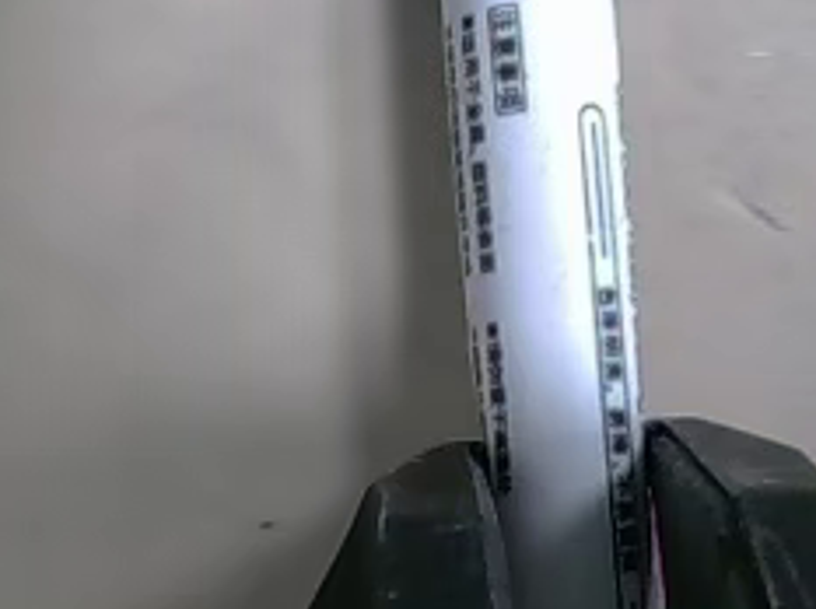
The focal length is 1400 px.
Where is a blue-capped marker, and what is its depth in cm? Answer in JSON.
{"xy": [534, 57], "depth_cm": 10.0}
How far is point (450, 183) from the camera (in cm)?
11.5
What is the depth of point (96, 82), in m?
0.114
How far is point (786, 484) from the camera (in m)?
0.086
